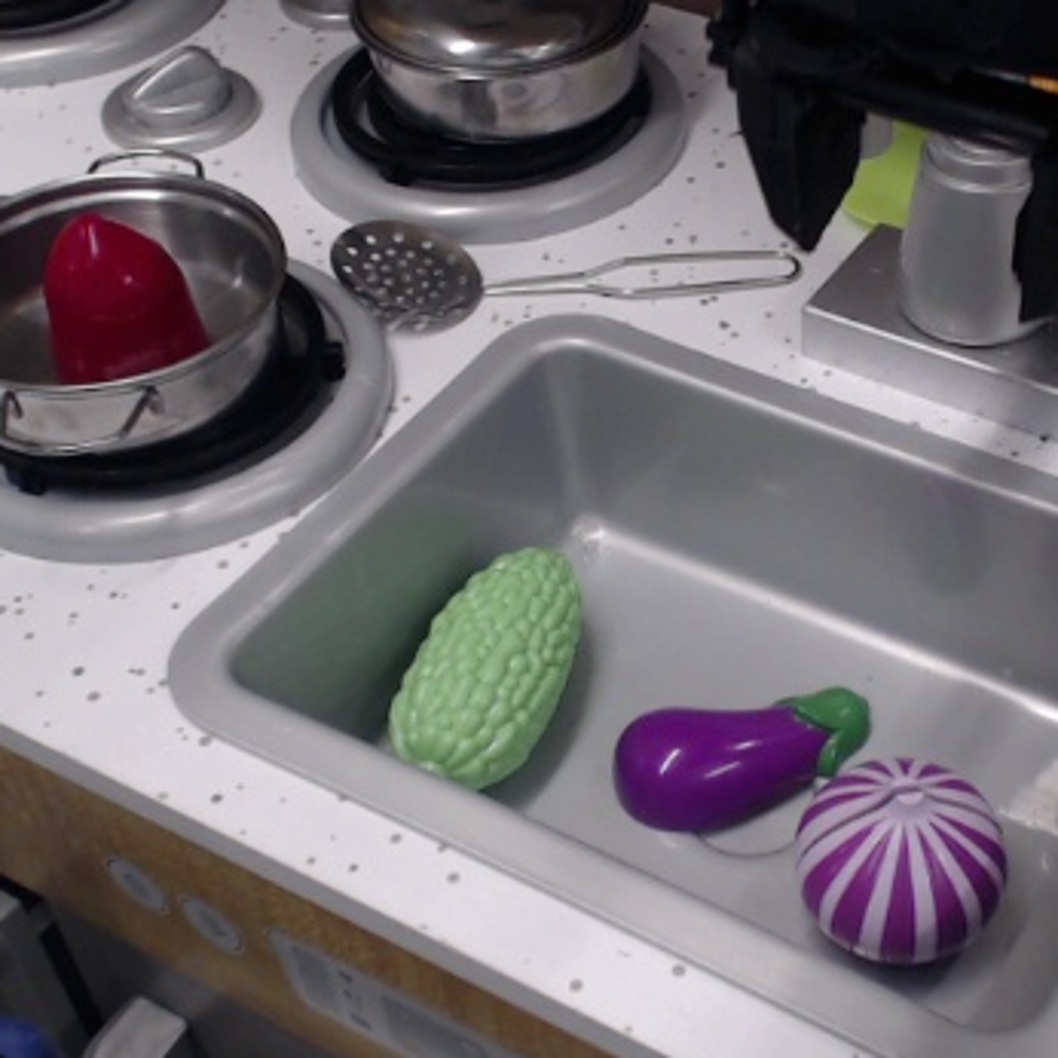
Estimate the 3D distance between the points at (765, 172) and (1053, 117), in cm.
6.6
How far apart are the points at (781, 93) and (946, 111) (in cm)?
3.3
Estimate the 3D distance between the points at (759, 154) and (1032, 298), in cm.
6.5
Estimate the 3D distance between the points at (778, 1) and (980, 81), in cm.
4.4
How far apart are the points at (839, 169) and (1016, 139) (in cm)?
5.6
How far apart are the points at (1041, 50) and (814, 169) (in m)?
0.067
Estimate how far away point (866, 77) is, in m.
0.372
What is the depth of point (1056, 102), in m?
0.363
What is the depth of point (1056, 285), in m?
0.381
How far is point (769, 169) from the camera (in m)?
0.393
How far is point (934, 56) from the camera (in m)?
0.348
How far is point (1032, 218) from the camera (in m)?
0.368
